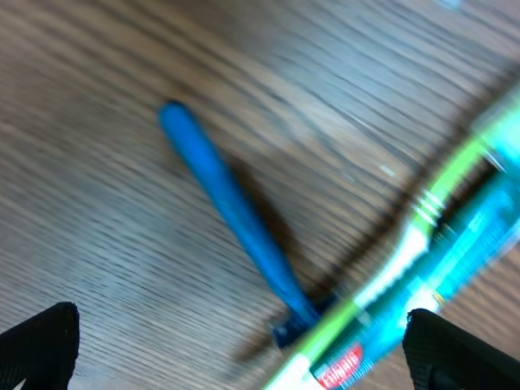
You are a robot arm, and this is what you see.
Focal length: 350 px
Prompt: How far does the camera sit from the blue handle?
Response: The distance between the camera and the blue handle comes out to 0.122 meters.

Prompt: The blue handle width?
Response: A gripper closing on the blue handle needs an opening of about 0.011 meters.

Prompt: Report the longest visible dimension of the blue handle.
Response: In the real world, the longest dimension of the blue handle is about 0.103 meters.

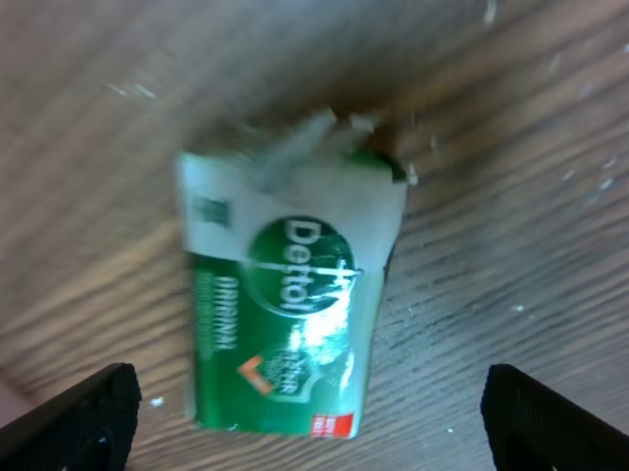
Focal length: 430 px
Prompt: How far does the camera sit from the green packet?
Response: The distance between the camera and the green packet comes out to 0.100 meters.

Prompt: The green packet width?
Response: A gripper closing on the green packet needs an opening of about 0.050 meters.

